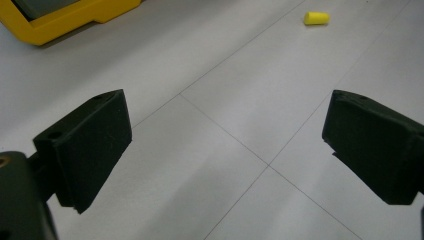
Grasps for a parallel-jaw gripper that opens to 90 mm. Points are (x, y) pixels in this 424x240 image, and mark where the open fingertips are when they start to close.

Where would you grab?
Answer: [[294, 22], [335, 22]]

